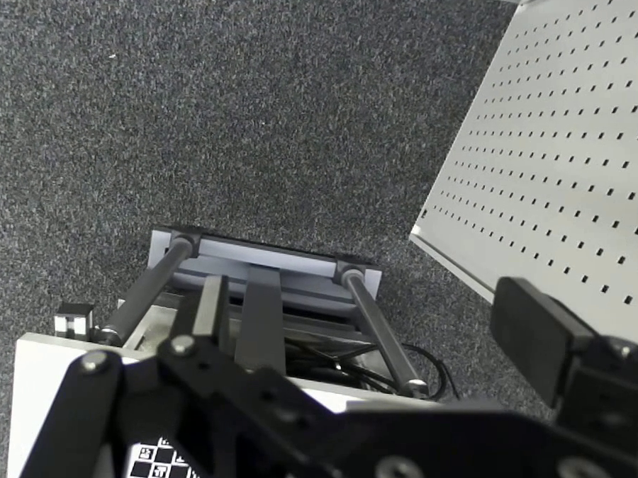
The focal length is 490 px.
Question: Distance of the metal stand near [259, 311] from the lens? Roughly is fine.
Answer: Looks like 0.9 metres.

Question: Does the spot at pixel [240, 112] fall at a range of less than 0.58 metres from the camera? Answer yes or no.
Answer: no

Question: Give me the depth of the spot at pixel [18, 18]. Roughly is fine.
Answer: Around 1.1 metres.

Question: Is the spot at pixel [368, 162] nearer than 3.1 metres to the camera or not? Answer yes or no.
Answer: yes

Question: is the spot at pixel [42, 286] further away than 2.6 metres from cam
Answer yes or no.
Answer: no

